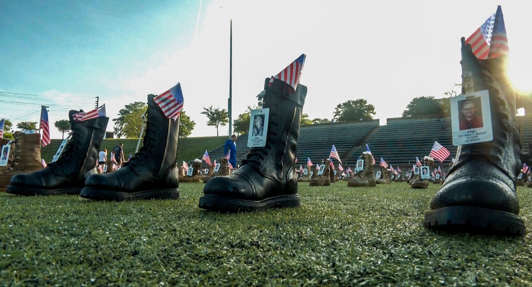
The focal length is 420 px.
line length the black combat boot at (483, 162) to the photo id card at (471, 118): 2.9 in.
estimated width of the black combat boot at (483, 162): 4.1 in.
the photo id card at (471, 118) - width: 2.6 in.
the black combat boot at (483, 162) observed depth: 26.7 in.
